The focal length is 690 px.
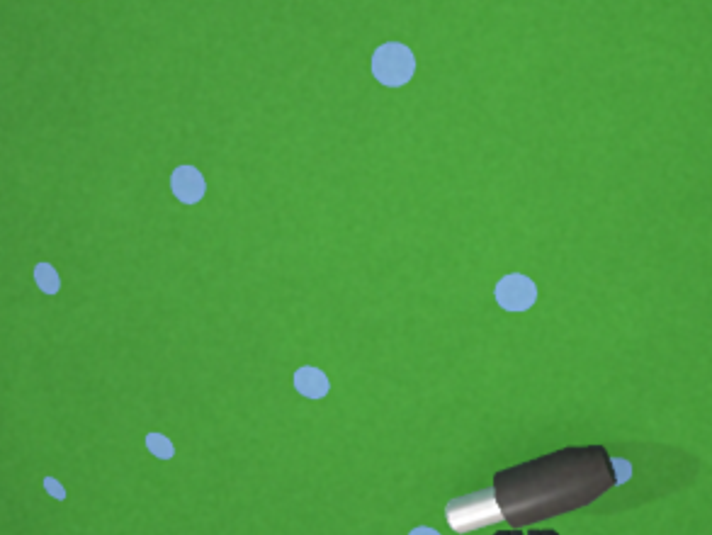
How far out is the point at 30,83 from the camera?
0.144 meters

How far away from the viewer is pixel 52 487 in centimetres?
19.2

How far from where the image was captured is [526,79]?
0.387 feet

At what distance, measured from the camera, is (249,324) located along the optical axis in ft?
0.496

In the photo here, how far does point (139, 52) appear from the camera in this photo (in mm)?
135

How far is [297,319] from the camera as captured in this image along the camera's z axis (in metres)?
0.148
